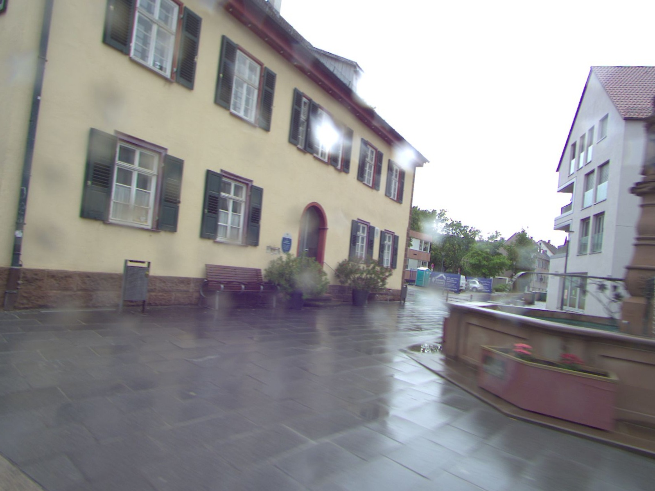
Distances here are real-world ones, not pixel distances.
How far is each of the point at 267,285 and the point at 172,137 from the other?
4.55m

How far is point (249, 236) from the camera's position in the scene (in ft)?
35.0

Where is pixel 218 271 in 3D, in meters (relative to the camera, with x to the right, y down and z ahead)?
(-2.64, 0.59, 9.73)

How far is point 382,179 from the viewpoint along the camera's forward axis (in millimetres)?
17605

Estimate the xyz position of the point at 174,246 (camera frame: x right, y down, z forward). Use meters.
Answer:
(-3.33, 0.03, 8.75)

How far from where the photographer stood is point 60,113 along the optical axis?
6766mm

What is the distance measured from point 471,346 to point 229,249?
20.3ft

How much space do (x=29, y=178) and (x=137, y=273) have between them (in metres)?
2.14

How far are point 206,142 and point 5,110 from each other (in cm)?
382

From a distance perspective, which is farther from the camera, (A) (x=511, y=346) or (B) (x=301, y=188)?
(B) (x=301, y=188)

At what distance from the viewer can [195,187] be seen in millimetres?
9195

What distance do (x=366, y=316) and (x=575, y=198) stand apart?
23.7 metres

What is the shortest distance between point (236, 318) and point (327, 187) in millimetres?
5719

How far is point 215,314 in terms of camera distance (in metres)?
8.97

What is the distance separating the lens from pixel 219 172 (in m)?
9.80

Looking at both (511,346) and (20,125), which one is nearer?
(511,346)

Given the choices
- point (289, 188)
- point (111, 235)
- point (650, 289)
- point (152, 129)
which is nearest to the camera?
point (650, 289)

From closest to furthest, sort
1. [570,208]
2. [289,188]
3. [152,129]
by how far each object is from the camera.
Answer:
1. [152,129]
2. [289,188]
3. [570,208]

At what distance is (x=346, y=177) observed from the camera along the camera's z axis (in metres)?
15.0

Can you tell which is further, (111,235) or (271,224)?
(271,224)

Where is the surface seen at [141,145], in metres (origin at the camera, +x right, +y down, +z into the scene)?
(-3.69, -1.91, 8.04)

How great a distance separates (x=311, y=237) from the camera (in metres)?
15.1

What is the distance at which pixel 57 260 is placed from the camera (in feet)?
22.2
